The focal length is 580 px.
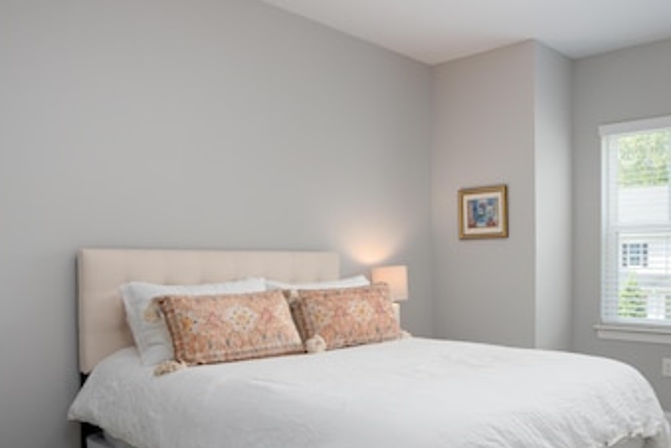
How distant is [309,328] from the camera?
2883mm

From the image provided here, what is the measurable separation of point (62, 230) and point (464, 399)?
6.61ft

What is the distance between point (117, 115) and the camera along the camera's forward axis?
9.90 feet

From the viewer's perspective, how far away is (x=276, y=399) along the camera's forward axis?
183cm

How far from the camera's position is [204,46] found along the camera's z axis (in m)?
3.35

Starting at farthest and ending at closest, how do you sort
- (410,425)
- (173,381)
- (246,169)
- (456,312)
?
(456,312) > (246,169) > (173,381) > (410,425)

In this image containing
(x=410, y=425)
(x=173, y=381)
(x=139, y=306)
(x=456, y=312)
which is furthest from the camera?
(x=456, y=312)

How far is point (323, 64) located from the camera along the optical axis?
3887 millimetres

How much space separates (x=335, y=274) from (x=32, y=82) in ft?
6.07

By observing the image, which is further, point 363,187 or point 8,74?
point 363,187

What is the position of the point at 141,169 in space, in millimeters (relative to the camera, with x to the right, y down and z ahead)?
(-929, -251, 3062)

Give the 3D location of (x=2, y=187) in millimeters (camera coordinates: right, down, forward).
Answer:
(-1358, -135, 2664)

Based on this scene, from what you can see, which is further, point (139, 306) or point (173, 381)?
point (139, 306)

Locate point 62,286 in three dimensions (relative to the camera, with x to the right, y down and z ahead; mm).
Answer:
(-1198, 294, 2780)

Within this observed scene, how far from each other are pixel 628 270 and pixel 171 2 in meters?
3.34

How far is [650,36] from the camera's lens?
375cm

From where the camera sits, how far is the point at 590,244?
4063 mm

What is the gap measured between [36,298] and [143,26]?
141 centimetres

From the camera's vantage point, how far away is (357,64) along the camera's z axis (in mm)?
4079

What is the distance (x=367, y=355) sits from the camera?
257 cm

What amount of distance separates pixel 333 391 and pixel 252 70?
2.26m

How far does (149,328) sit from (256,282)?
612mm

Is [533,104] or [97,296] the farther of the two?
[533,104]
